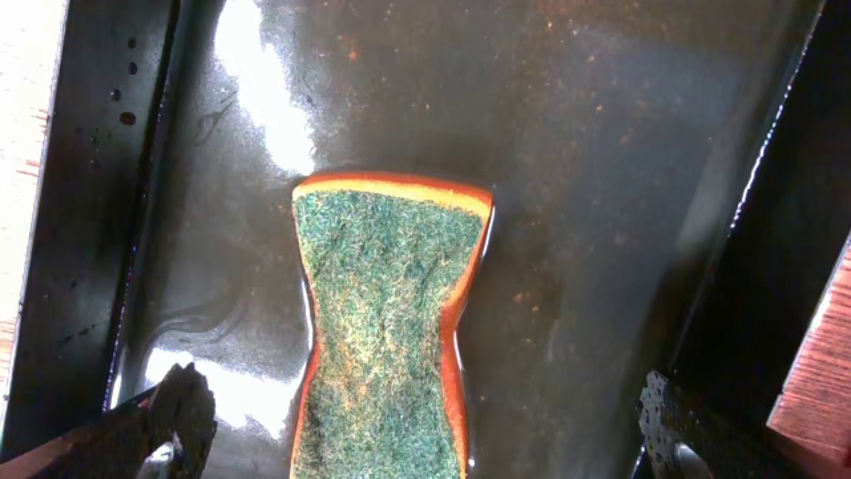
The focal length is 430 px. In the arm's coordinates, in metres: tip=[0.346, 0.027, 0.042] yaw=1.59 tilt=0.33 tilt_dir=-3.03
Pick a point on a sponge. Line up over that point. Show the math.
Sponge: pixel (391, 228)
Spot straight below the gripper: (426, 349)
Error right in the picture ≈ -0.009 m
Error up in the picture ≈ 0.034 m
Picture right, in the arm's axes = (cos(yaw), sin(yaw)) = (cos(1.59), sin(1.59)) = (-0.019, 1.000)
Picture up, in the arm's axes = (-sin(yaw), cos(yaw)) = (-1.000, -0.019)
Move = error right · picture right + error up · picture up = -0.009 · (-0.019, 1.000) + 0.034 · (-1.000, -0.019) = (-0.034, -0.010) m
New position = tip + move = (0.346, 0.027) + (-0.034, -0.010) = (0.312, 0.017) m
Length of the move = √((-0.034)² + (-0.010)²) = 0.035 m
Lined up before moving (within 0.02 m)? 0.035 ≥ 0.02, so no
